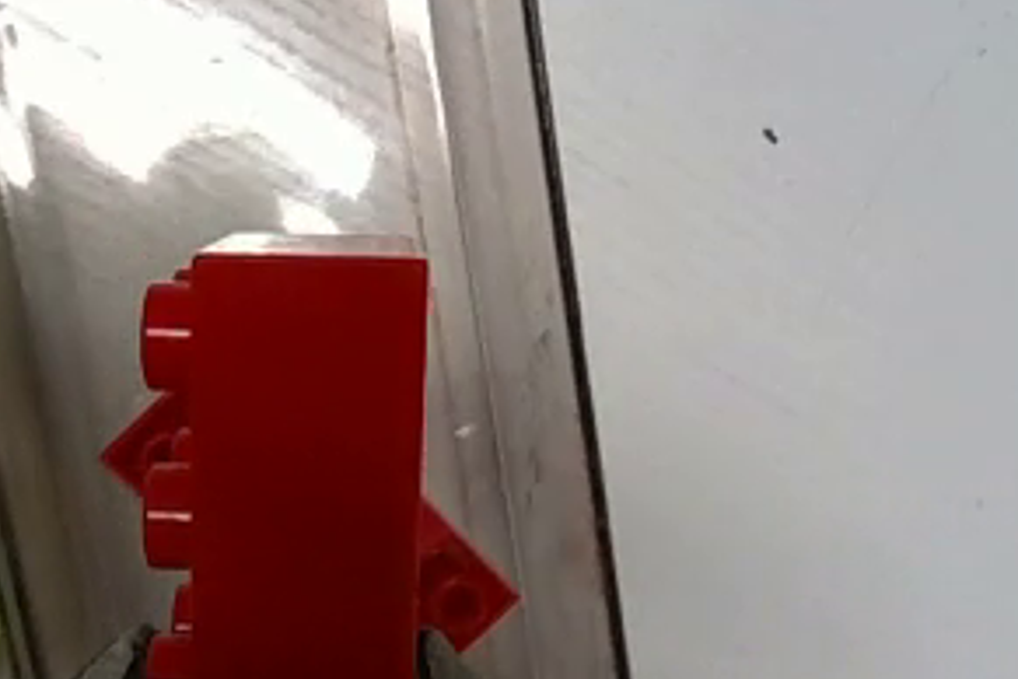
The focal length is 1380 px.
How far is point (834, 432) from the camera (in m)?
0.243
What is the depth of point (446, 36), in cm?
21.9
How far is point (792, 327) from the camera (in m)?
0.238
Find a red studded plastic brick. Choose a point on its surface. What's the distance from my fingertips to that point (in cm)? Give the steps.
Where the fingertips would meet: pixel (285, 656), depth ≈ 14.9 cm
Red studded plastic brick: pixel (292, 341), depth ≈ 11.1 cm
Ahead = object depth − fingertip depth = 11.1 − 14.9 = -3.8 cm
Right of the fingertips ≈ 0.2 cm
Down from the fingertips ≈ -3.0 cm
Straight-line distance = √(ahead² + right² + down²) = √((-3.8)² + 0.2² + (-3.0)²) = 4.8 cm
